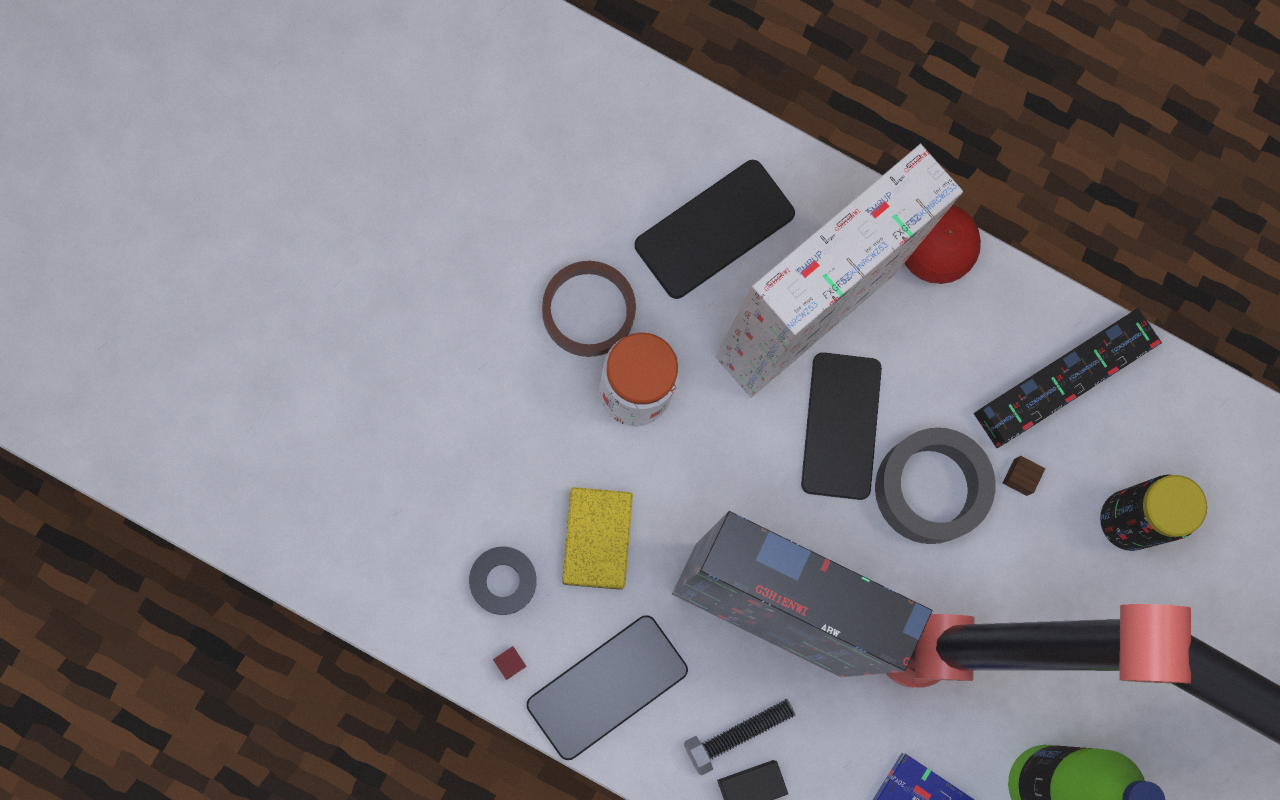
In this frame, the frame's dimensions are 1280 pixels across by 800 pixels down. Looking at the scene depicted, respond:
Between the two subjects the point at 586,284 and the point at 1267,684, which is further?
the point at 586,284

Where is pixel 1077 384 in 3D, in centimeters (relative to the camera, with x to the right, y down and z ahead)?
(43.0, -1.5, 183.1)

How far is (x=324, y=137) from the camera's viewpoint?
1869 millimetres

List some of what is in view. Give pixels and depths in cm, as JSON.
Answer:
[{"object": "phone", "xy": [607, 687], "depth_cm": 178.8}]

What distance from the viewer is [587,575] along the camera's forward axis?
5.846ft

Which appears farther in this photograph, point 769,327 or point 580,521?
point 580,521

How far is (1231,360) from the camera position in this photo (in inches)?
99.79

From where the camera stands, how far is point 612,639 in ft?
5.89

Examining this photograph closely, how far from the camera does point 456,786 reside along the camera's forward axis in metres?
2.39

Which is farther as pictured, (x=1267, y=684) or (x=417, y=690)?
(x=417, y=690)

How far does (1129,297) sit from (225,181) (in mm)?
1281

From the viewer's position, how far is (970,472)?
182.4 cm

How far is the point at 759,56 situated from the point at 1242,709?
4.543 feet

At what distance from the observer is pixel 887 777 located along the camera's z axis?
1791 millimetres

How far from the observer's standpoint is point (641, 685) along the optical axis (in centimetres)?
179.0

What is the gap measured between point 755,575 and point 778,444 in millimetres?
362

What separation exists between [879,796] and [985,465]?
1.091ft

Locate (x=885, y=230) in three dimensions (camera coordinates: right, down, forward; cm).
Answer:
(20.4, -14.1, 155.1)
